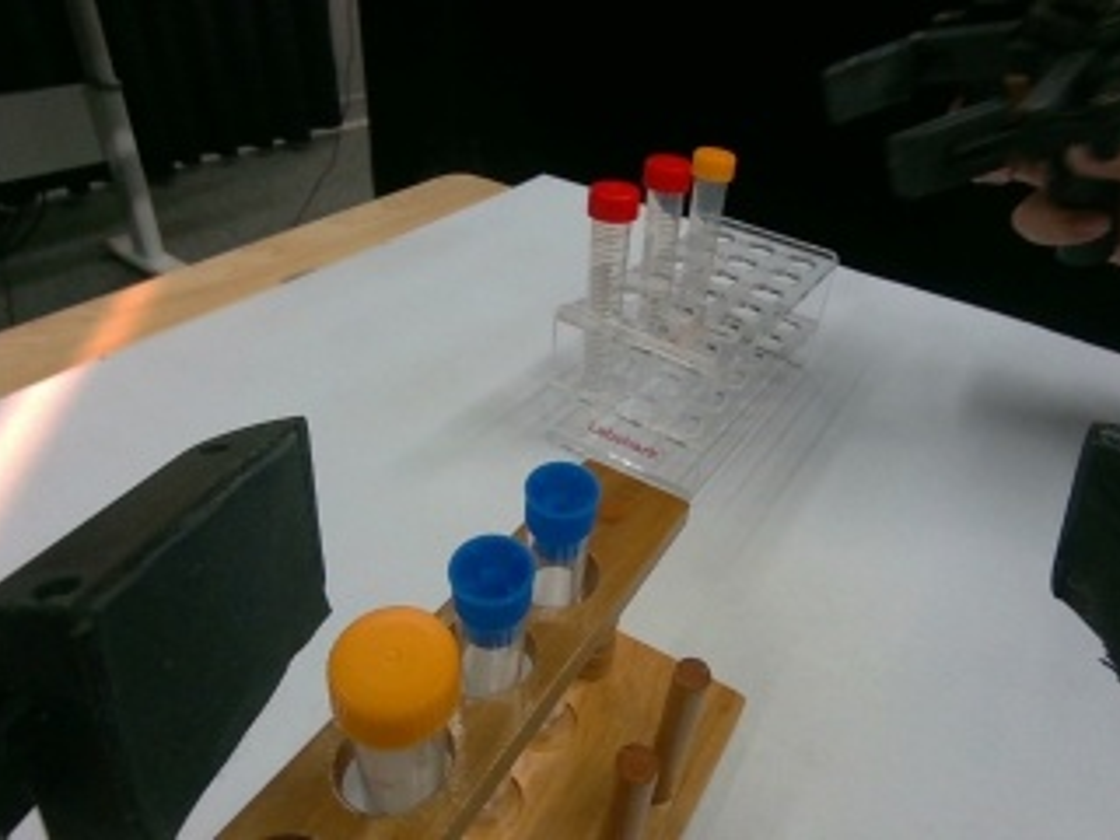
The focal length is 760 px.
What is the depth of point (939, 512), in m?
0.360
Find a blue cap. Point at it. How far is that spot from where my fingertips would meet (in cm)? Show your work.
Where the fingertips would meet: pixel (680, 471), depth ≈ 11.4 cm
Blue cap: pixel (495, 558), depth ≈ 14.7 cm
Ahead = object depth - fingertip depth = 14.7 - 11.4 = 3.3 cm
Right of the fingertips ≈ -3.3 cm
Down from the fingertips ≈ 1.9 cm
Straight-line distance = √(ahead² + right² + down²) = √(3.3² + (-3.3)² + 1.9²) = 5.0 cm
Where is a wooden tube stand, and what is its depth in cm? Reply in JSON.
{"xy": [561, 761], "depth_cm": 22.7}
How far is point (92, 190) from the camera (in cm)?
200.4
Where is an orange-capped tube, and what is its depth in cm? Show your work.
Pixel: (397, 656)
Opposite edges: (334, 710), (453, 710)
Apparent span = 453 - 334 = 119 px
True span ≈ 1.8 cm
Distance from the camera = focal length · true span / apparent span = 760 · 1.8 / 119 = 11.5 cm
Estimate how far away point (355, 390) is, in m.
0.392
